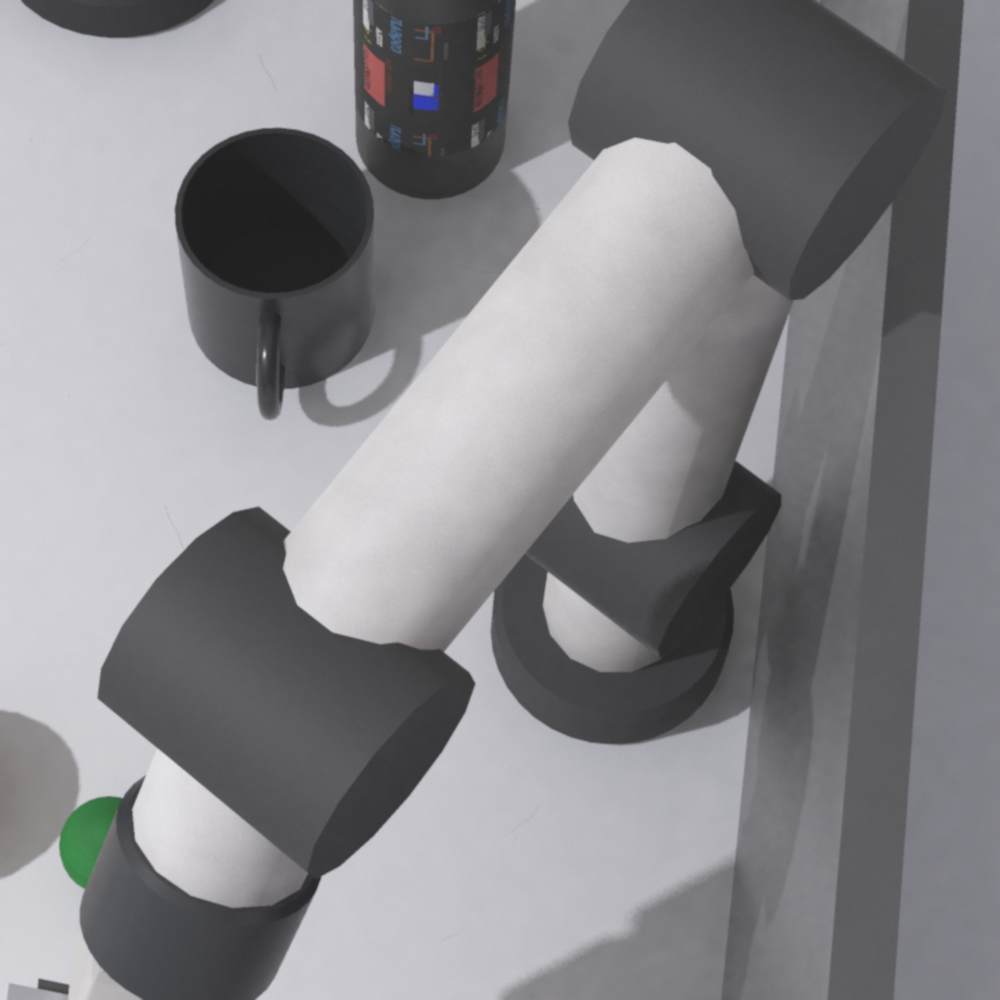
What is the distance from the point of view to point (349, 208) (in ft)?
4.067

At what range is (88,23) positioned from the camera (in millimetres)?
1319

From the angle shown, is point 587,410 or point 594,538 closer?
point 587,410

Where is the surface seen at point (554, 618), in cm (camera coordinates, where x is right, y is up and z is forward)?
(2.4, -5.2, 114.8)

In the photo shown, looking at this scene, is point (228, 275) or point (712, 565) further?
point (228, 275)

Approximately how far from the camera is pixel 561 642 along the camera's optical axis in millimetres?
1160

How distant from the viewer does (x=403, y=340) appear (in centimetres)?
126.7

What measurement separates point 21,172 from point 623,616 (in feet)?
1.419

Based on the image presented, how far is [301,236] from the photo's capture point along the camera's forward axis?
4.214ft

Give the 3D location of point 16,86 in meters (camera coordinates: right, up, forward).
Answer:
(-0.246, 0.210, 1.319)

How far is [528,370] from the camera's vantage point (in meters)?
0.817

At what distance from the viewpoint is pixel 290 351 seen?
3.998ft

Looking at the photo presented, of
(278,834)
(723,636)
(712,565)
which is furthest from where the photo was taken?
(723,636)

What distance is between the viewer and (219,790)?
32.59 inches

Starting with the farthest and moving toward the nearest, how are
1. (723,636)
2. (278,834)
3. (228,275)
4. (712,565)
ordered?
(228,275)
(723,636)
(712,565)
(278,834)

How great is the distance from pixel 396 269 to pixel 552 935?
0.344 m

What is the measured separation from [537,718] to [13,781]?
238 mm

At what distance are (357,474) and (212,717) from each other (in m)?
0.090

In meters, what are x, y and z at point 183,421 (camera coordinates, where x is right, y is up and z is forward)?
(-0.152, 0.038, 1.244)

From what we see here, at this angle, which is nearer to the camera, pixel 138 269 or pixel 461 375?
pixel 461 375

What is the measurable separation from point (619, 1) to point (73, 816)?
523 millimetres

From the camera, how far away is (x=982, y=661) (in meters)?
1.957

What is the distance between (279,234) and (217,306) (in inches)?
4.00
